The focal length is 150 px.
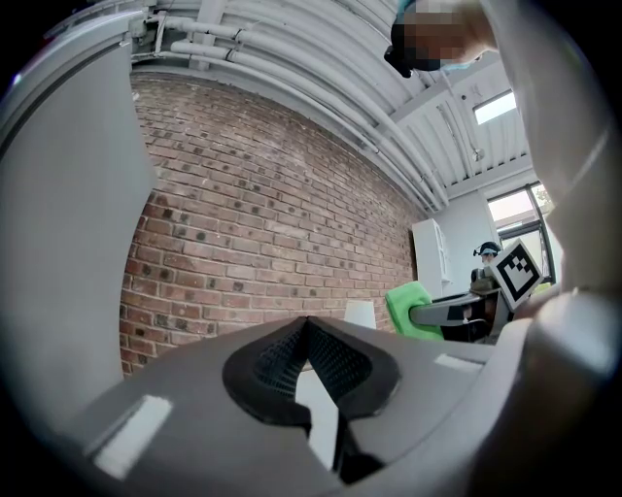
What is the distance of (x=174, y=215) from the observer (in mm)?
464

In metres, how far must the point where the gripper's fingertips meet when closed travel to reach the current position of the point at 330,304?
0.732

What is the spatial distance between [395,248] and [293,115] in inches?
60.07

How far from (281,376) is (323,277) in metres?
0.730

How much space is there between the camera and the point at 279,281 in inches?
25.68

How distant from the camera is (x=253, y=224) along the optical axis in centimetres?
64.1

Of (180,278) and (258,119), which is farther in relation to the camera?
(258,119)

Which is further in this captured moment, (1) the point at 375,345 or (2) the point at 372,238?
(2) the point at 372,238

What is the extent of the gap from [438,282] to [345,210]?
128.0 cm

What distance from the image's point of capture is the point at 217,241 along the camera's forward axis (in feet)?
1.782

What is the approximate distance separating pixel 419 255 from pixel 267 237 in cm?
165.8

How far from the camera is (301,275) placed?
72.1 cm

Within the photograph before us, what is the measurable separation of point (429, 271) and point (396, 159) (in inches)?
54.39

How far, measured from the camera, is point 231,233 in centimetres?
58.2

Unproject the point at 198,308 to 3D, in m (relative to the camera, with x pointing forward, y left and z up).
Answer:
(0.454, 0.417, -0.236)

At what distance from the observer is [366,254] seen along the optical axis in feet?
3.450

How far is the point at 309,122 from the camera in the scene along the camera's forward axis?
108.0 centimetres

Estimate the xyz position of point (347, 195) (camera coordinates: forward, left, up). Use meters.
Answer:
(1.081, -0.295, 0.390)

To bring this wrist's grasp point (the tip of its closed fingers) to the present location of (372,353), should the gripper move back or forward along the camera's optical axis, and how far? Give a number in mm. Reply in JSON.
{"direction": "back", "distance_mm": 53}

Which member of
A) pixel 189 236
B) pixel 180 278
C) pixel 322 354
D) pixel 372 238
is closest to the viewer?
pixel 322 354

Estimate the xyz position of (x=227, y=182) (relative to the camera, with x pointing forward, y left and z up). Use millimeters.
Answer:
(609, 382, 297)

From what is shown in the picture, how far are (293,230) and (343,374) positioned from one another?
2.318ft

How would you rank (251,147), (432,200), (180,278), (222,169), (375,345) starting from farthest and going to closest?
(432,200) → (251,147) → (222,169) → (180,278) → (375,345)

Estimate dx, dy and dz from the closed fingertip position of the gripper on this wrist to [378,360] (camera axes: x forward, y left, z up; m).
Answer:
(-0.058, -0.023, 0.003)

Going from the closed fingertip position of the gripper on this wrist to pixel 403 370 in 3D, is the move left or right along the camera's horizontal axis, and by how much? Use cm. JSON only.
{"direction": "right", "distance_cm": 3.0}

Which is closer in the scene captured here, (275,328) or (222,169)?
(275,328)

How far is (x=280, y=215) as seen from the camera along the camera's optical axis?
0.727 m
